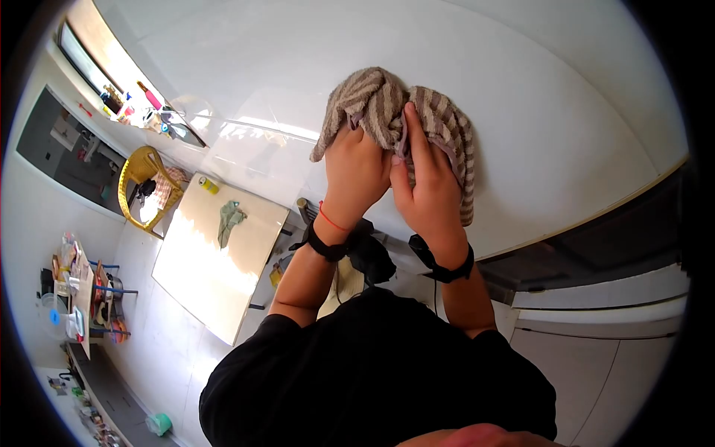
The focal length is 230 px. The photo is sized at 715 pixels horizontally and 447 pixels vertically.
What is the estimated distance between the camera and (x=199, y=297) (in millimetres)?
1041

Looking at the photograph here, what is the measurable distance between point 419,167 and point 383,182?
2.11 inches

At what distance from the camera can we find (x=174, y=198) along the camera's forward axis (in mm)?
1379

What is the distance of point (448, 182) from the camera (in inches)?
9.34

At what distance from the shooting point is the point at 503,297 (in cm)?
135.9

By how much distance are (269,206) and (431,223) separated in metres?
1.039

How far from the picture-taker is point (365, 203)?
0.288 meters

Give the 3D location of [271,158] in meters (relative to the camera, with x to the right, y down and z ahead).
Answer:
(-0.426, -0.338, 1.171)

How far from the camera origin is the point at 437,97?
20.3 centimetres

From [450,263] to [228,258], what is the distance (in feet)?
3.672

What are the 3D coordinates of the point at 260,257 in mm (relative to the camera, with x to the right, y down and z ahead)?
(-446, 184, 1084)

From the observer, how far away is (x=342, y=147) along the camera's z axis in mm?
254

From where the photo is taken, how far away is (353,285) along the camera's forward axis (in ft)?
3.530

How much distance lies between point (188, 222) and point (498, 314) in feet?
7.305

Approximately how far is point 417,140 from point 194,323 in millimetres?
2063

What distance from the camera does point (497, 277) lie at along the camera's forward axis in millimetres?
1299

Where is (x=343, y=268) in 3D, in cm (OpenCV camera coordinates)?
(-2.5, 22.0, 104.3)

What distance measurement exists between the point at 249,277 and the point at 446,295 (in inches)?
38.39
